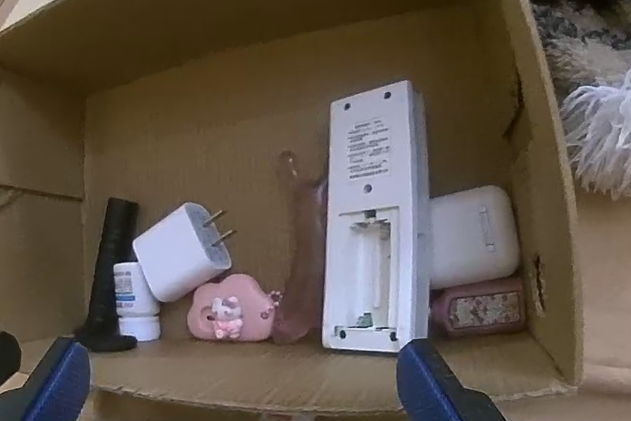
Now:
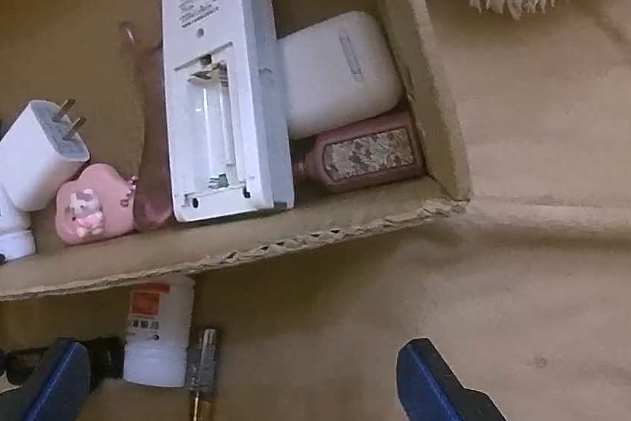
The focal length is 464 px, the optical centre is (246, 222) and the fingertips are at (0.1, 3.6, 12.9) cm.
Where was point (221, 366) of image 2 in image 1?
out of view
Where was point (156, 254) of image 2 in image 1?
[301, 375]
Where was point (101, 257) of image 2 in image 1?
[242, 365]
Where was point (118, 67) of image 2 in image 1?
[270, 188]
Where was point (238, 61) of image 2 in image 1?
[402, 224]
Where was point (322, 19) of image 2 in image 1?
[464, 188]
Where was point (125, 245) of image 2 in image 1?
[261, 354]
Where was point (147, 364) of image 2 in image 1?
out of view
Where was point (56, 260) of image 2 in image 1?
[196, 359]
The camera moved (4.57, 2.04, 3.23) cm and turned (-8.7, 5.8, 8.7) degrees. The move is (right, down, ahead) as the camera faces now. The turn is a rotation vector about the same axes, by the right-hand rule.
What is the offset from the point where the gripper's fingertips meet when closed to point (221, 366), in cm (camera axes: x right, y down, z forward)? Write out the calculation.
In image 1: out of view, so can't triangulate
Depth by eye ≈ 18.3 cm
Right of the camera = (x − centre x) × depth ÷ focal length = (221 − 246) × 18.3 ÷ 464 = -1.0 cm
Down from the camera = (y − centre y) × depth ÷ focal length = (366 − 222) × 18.3 ÷ 464 = 5.7 cm
Offset = (right, down, depth) − fingertips = (-1.0, 5.7, 18.3) − (0.1, 3.6, 12.9) = (-1.1, 2.1, 5.4) cm
Would the fingertips close on that exact spot? no
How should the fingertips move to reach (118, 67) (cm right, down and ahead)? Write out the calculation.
In image 1: (270, 188)
Lens distortion: too large to triangulate
Depth by eye ≈ 21.4 cm
Right of the camera ≈ -6.3 cm
Down from the camera ≈ -7.7 cm
Offset = (right, down, depth) − fingertips = (-6.3, -7.7, 21.4) − (0.1, 3.6, 12.9) = (-6.4, -11.3, 8.5) cm
Would the fingertips close on that exact spot? no
